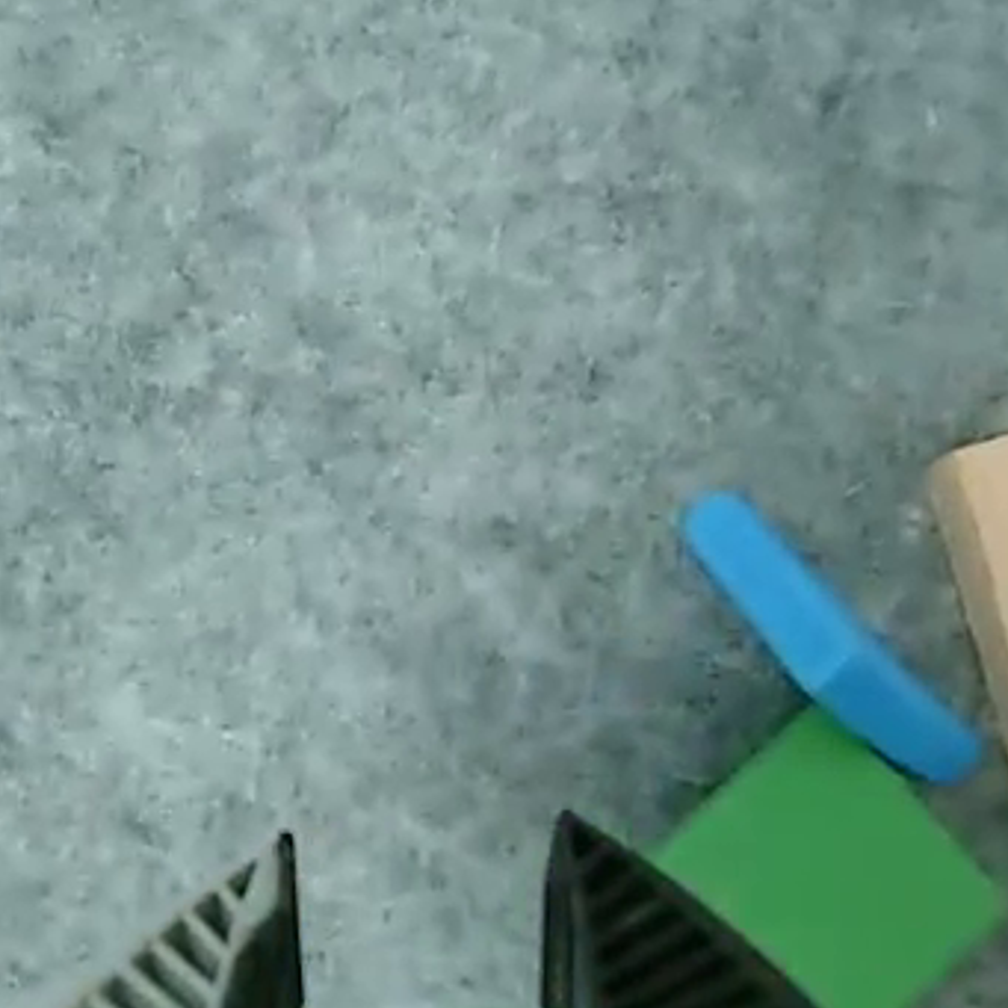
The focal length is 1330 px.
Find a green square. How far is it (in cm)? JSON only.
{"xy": [814, 852], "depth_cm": 16.7}
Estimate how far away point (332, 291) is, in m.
0.180
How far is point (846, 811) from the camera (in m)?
0.167
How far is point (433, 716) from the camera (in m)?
0.177
